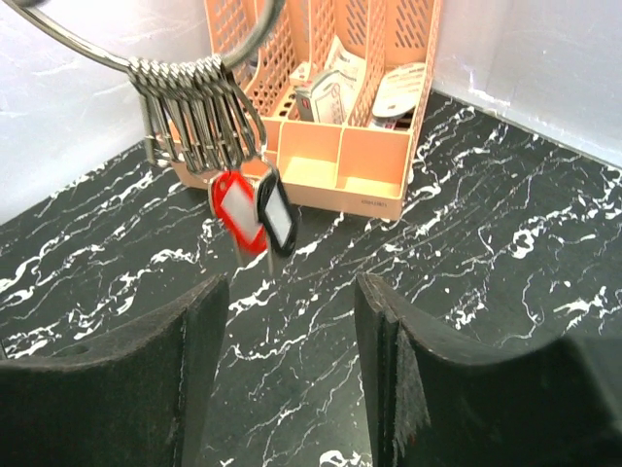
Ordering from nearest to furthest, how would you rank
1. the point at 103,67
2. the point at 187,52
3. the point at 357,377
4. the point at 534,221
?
1. the point at 357,377
2. the point at 534,221
3. the point at 103,67
4. the point at 187,52

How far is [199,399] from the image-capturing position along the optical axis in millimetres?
111

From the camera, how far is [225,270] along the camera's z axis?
47.1cm

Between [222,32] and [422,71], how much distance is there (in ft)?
1.041

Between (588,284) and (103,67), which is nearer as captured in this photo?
(588,284)

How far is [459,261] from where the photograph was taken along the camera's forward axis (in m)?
0.438

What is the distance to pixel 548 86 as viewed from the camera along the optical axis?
1.714 ft

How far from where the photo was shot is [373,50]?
1.784ft

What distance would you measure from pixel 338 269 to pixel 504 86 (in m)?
0.388

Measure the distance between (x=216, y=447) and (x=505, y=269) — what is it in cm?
35.2

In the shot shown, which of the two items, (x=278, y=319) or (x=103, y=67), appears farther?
(x=103, y=67)

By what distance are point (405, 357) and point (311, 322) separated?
34.3 centimetres

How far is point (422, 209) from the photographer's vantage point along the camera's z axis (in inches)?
19.23

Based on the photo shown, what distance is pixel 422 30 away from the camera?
0.594 metres

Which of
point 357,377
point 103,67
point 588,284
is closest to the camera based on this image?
point 357,377

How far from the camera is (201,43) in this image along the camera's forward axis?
0.662 m

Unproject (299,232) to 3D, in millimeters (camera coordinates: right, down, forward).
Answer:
(-15, -7, 492)

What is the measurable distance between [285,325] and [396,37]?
0.490 metres

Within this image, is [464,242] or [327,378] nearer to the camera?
[327,378]

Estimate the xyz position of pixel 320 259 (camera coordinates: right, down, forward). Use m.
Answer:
(0.010, 0.027, 0.464)

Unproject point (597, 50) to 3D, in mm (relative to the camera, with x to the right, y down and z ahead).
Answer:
(346, -227, 459)

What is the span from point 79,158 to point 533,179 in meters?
0.687

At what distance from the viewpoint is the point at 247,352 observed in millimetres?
407
